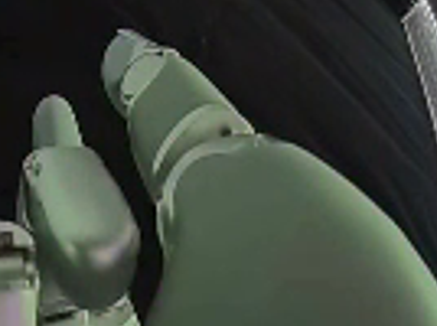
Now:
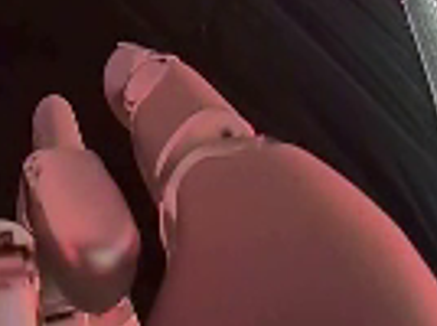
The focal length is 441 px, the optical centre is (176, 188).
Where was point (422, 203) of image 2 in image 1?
[418, 223]
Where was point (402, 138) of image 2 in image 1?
[399, 157]
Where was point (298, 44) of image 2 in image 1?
[298, 58]
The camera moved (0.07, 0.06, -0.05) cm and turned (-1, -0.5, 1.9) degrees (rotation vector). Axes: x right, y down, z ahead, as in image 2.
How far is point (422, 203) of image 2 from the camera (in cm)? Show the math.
Same point in image 1: (418, 223)
Lens distortion: too large to triangulate
Depth ≈ 139.6 cm
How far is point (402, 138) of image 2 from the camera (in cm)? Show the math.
Same point in image 1: (399, 157)
Lens distortion: too large to triangulate
Depth ≈ 156.2 cm
